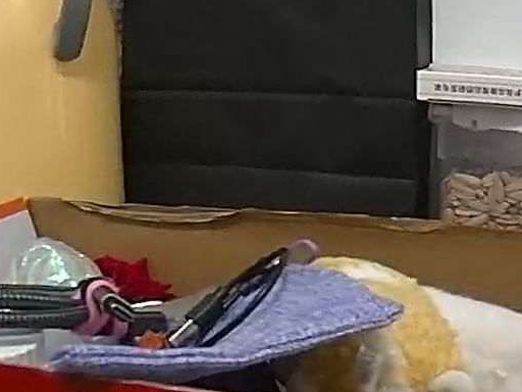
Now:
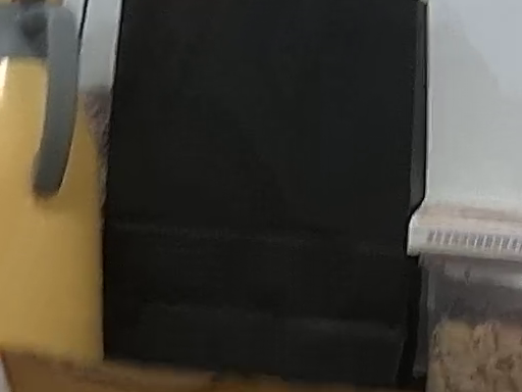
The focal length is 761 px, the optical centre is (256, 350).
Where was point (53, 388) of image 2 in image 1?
[80, 228]
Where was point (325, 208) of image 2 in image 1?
[336, 67]
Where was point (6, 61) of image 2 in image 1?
out of view
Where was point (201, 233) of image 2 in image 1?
[216, 96]
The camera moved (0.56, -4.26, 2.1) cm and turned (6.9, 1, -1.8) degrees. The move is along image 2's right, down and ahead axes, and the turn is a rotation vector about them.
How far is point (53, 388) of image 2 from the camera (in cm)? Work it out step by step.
Same point in image 1: (80, 228)
Lens distortion: too large to triangulate
Depth ≈ 43.7 cm
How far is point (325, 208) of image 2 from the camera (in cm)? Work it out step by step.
Same point in image 1: (336, 67)
Lens distortion: too large to triangulate
Depth ≈ 55.9 cm
